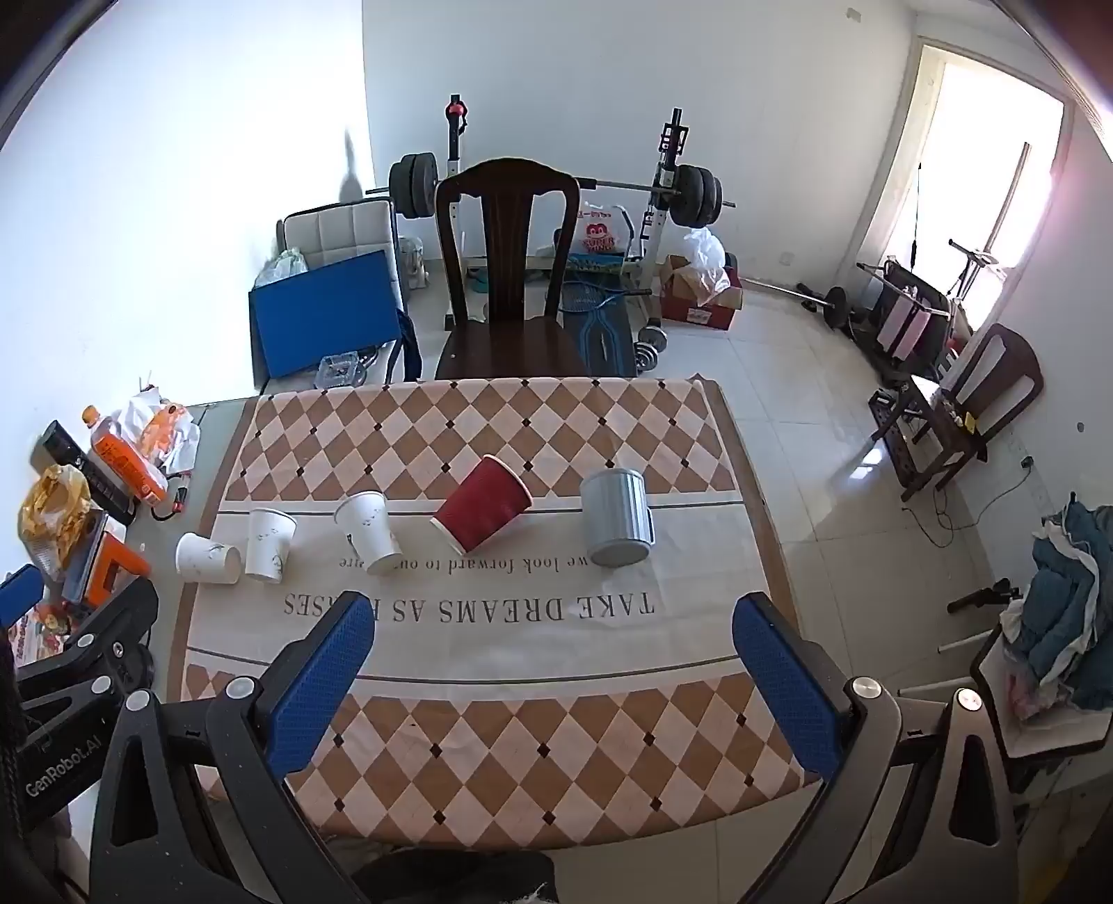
**Question:** Someone behind the camera is looking at the smaller white cup near (202,560). Which way should they turn their head to see the red cup near (492,494), right or left?
(a) right (b) left
**Answer:** a

**Question:** Suppose the photo fades out column by column, beginning on the right. Is the blue board near (334,309) gone before the middle of the picture?
(a) no (b) yes
**Answer:** a

**Question:** Should a planner that only sees the left half of the picture be able to grasp the smaller white cup near (202,560)?
(a) yes (b) no
**Answer:** a

**Question:** Photographed from the same distance, which would take up fewer pixels in the image, the blue board near (334,309) or the red cup near (492,494)?
(a) the blue board (b) the red cup
**Answer:** b

**Question:** If the blue board near (334,309) were shoved to the right across the picture, would it head toward the middle or the edge?
(a) the middle (b) the edge
**Answer:** a

